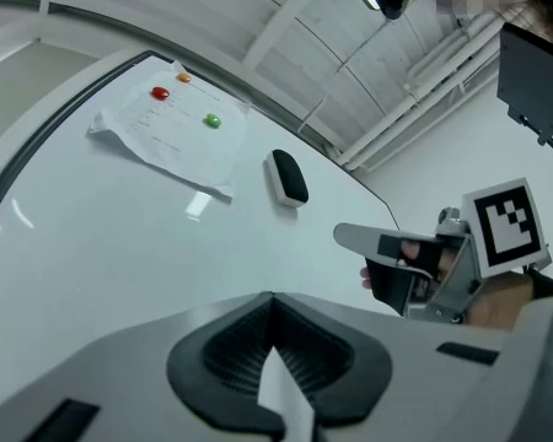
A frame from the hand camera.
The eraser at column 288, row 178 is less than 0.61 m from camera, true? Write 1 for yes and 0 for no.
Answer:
1
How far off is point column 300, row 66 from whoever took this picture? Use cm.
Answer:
124.0 cm
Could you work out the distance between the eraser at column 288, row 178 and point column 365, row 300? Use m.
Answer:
0.279 m
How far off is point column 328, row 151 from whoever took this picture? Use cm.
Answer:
184.6 cm
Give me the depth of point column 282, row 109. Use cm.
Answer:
153.2 cm
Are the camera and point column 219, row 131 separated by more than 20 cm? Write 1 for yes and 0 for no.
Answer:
1
